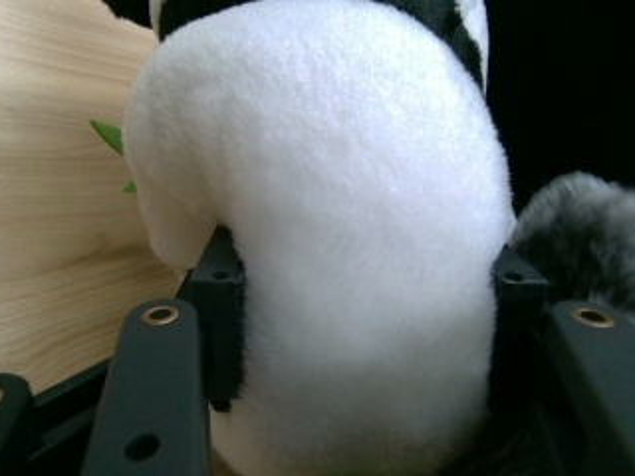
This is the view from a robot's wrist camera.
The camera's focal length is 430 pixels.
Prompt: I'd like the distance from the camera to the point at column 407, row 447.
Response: 3.3in

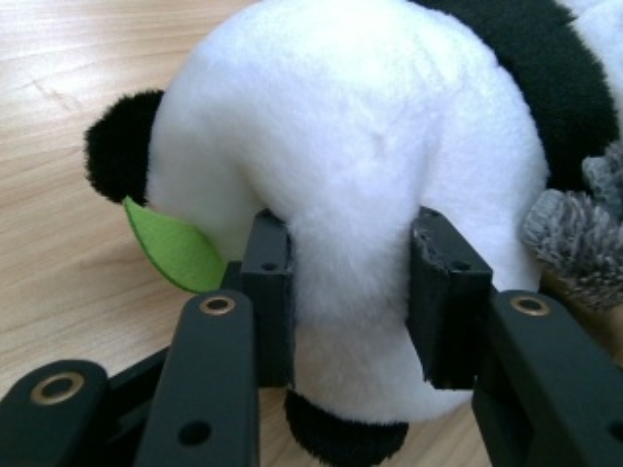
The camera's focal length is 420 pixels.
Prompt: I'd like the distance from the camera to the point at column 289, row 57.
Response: 3.7in

